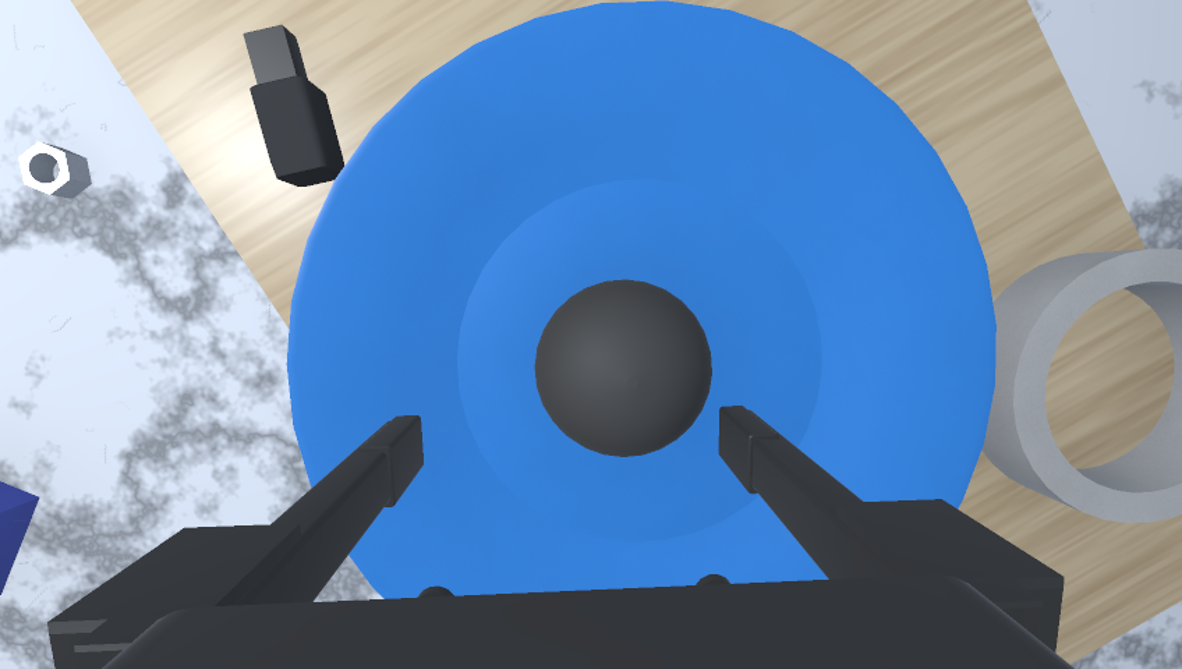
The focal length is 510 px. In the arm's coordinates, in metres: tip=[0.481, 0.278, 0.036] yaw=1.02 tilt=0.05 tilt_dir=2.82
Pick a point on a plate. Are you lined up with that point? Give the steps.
Plate: at (685, 204)
Going straight down, the gripper lands at: (572, 422)
Gap right in the image ≈ 0.043 m
Gap up in the image ≈ 0.077 m
Image right, in the arm's axes = (cos(yaw), sin(yaw)) = (cos(1.02), sin(1.02)) = (0.523, 0.852)
Image up, in the arm's axes = (-sin(yaw), cos(yaw)) = (-0.852, 0.523)
Move = gap right × image right + gap up × image up = 0.043 × (0.523, 0.852) + 0.077 × (-0.852, 0.523) = (-0.043, 0.077) m
Target = tip + move = (0.481, 0.278) + (-0.043, 0.077) = (0.438, 0.355) m
Distance to move = √((-0.043)² + 0.077²) = 0.088 m
Lined up (within 0.02 m)? 0.088 ≥ 0.02, so no
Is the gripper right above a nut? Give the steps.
Nut: at (43, 167)
Going straight down, the gripper lands at: (572, 422)
Gap right in the image ≈ -0.189 m
Gap up in the image ≈ 0.093 m
Image right, in the arm's axes = (cos(yaw), sin(yaw)) = (cos(1.02), sin(1.02)) = (0.523, 0.852)
Image up, in the arm's axes = (-sin(yaw), cos(yaw)) = (-0.852, 0.523)
Move = gap right × image right + gap up × image up = -0.189 × (0.523, 0.852) + 0.093 × (-0.852, 0.523) = (-0.178, -0.112) m
Target = tip + move = (0.481, 0.278) + (-0.178, -0.112) = (0.303, 0.166) m
Distance to move = √((-0.178)² + (-0.112)²) = 0.210 m
Lined up (within 0.02 m)? 0.210 ≥ 0.02, so no
